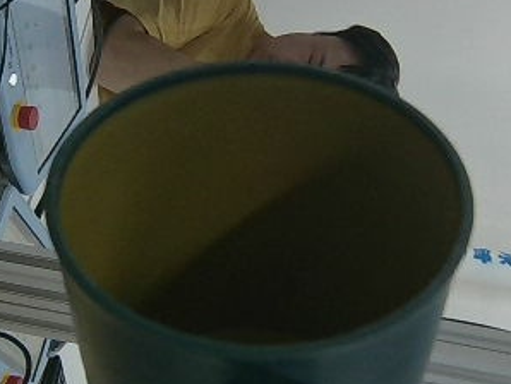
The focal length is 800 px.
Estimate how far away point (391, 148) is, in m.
0.170
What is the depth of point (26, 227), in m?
1.004
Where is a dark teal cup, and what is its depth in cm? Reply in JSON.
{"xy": [259, 223], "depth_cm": 20.0}
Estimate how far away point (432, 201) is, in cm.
16.0
